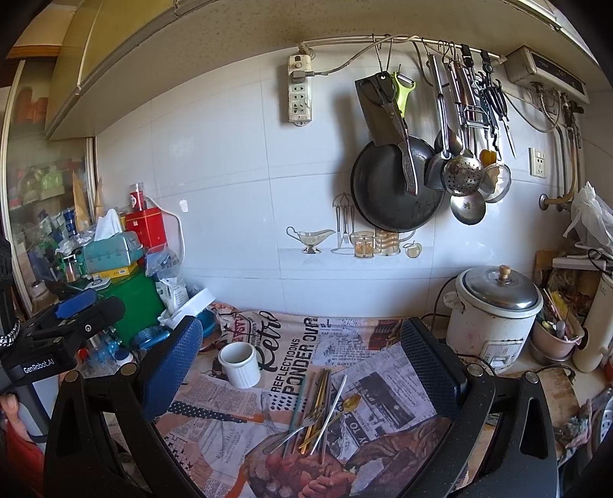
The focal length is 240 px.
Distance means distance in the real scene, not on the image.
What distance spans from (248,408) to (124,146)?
39.31 inches

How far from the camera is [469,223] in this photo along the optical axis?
0.442 metres

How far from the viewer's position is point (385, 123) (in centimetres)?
42.6

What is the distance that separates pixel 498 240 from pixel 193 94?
102.1 cm

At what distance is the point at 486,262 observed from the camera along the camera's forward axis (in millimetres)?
536

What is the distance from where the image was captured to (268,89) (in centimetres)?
52.3

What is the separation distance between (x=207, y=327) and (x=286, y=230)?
1.256 feet

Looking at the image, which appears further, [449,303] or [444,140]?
[449,303]

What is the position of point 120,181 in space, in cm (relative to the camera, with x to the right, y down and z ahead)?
(-73.5, -29.4, 73.2)

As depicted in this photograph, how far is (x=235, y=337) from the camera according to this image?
702 millimetres

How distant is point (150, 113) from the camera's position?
61.4 cm

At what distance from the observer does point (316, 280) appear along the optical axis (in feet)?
2.212

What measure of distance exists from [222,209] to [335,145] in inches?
14.55

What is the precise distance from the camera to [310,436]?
362 millimetres

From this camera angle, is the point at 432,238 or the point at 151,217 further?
the point at 151,217

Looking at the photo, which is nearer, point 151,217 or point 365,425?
point 365,425

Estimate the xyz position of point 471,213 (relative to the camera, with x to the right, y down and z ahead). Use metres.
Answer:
(0.399, -0.092, 0.441)

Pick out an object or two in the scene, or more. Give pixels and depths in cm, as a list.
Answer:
- black pan (395, 187): 47.4 cm
- white ceramic cup (240, 364): 46.9 cm
- white rice cooker (494, 310): 34.6 cm
